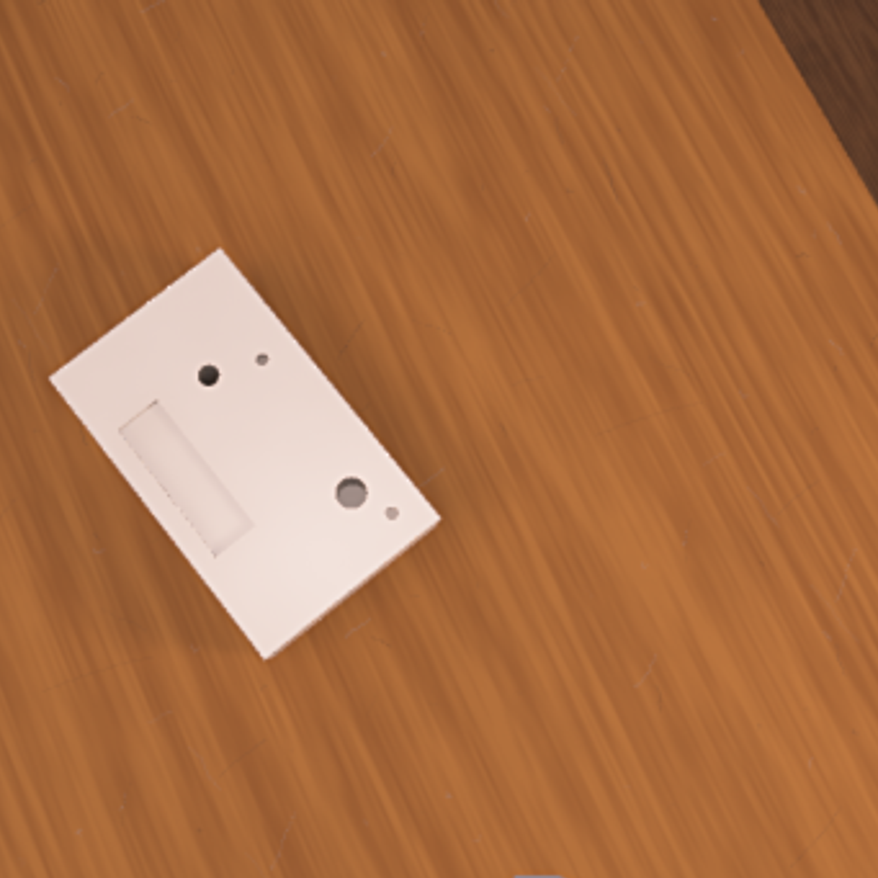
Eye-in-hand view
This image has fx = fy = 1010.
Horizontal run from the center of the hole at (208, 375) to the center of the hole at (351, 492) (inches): 2.9 inches
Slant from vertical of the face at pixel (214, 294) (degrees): 90°
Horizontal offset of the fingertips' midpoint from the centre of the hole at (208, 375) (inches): 5.2 inches
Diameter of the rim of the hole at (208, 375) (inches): 0.3 inches
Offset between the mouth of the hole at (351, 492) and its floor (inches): 0.9 inches
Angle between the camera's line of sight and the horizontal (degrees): 79°
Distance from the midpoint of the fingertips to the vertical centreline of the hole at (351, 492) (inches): 3.1 inches
